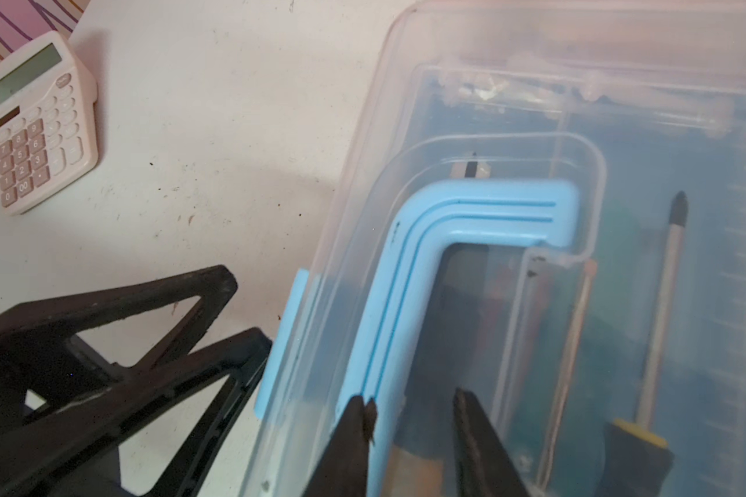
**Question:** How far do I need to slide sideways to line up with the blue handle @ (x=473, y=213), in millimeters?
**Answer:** That's 25 millimeters right.

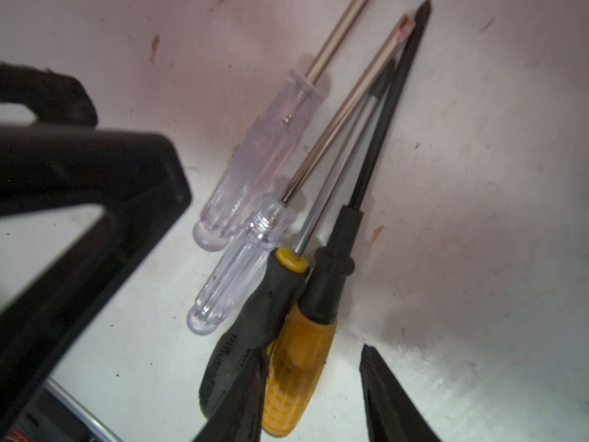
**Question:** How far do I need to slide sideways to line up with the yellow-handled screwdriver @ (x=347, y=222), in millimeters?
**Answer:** That's 15 millimeters right.

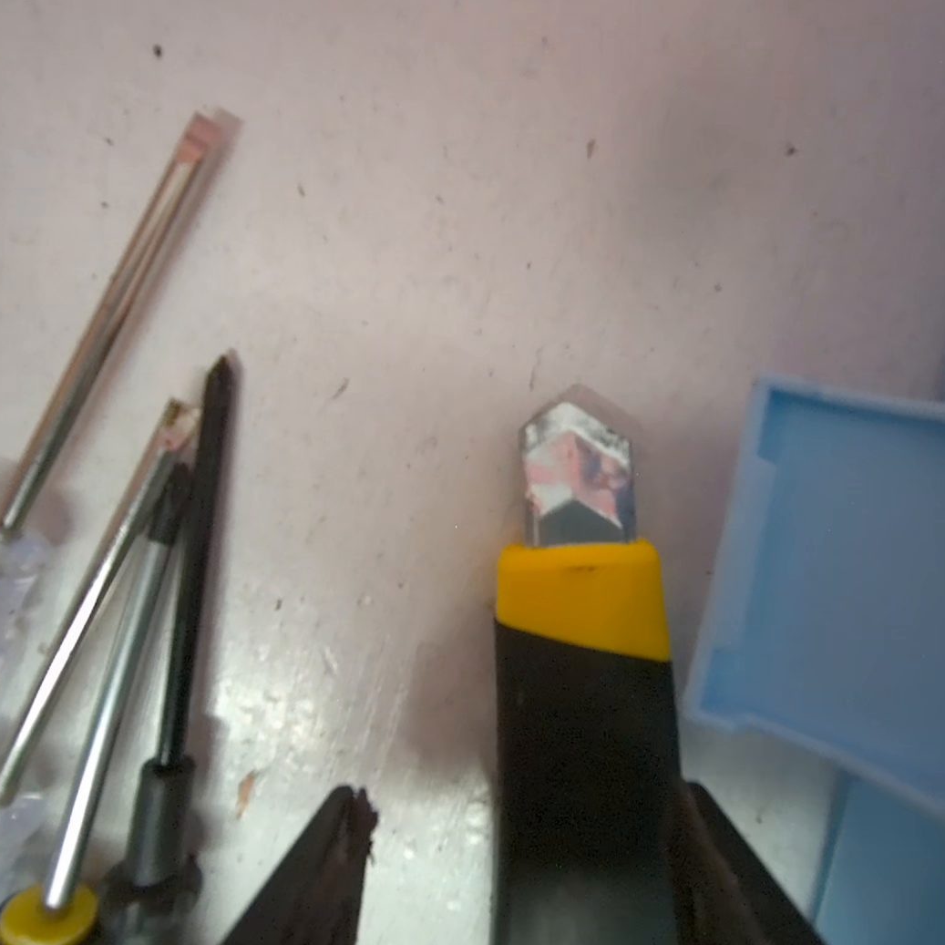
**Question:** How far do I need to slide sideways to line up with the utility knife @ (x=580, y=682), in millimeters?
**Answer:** That's 14 millimeters right.

